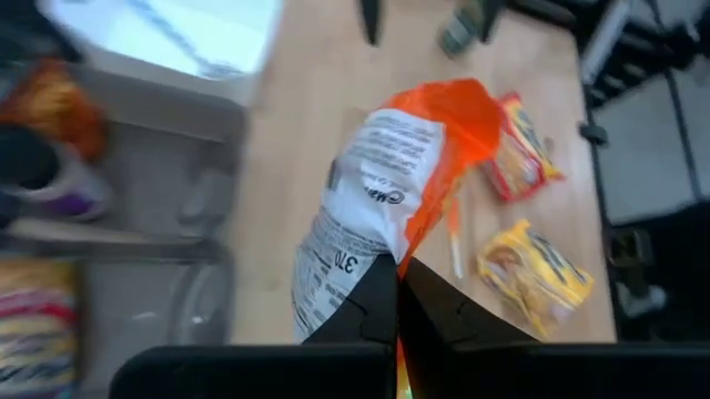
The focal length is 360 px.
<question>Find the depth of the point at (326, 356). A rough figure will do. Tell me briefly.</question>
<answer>Looks like 35 mm.</answer>
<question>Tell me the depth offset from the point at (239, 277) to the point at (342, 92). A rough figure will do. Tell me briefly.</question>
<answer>Roughly 107 mm farther from the camera.</answer>
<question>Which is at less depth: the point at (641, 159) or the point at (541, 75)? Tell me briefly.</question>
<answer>The point at (541, 75) is nearer.</answer>
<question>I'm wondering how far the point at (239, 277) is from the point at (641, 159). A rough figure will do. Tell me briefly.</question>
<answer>About 2287 mm, straight-line.</answer>
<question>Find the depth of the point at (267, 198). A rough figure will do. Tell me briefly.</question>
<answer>Approximately 408 mm.</answer>
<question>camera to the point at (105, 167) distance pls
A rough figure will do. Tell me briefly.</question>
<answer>Approximately 366 mm.</answer>
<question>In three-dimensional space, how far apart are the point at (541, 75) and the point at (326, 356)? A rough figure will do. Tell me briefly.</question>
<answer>Approximately 697 mm.</answer>
